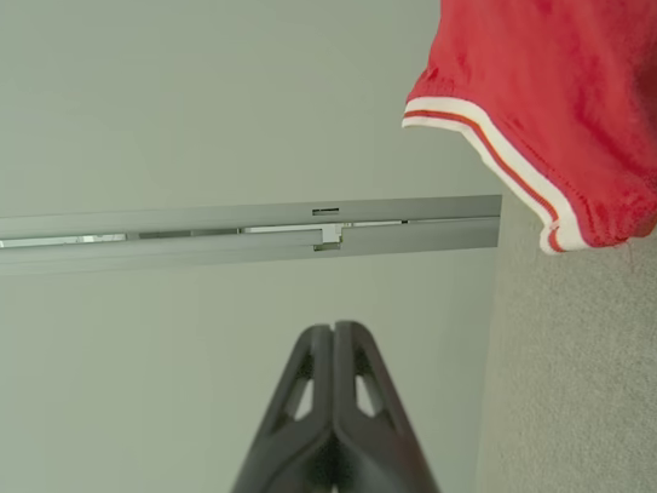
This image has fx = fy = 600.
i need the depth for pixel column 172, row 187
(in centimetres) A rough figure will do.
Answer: 50
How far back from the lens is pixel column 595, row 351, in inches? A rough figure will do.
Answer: 9
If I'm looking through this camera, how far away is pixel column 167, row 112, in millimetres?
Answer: 489
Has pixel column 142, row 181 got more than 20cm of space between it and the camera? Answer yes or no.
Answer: yes
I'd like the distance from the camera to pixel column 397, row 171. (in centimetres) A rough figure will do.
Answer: 56
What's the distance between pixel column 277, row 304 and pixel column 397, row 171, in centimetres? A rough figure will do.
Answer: 17
